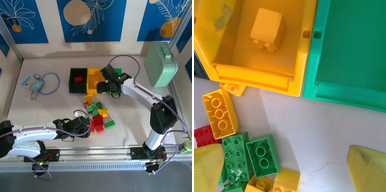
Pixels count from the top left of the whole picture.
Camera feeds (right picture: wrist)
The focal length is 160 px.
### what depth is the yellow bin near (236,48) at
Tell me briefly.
I'd estimate 22.5 cm.

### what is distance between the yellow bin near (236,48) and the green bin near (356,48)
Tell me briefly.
Just about 16.7 cm.

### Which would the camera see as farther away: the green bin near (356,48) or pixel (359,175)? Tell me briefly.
The green bin near (356,48).

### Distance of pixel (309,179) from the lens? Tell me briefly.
Roughly 21.7 cm.

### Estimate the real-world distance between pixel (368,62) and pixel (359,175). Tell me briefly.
approx 16.5 cm

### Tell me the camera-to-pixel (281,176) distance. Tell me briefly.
Around 20.8 cm.

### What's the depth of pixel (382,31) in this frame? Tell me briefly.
20.6 cm.

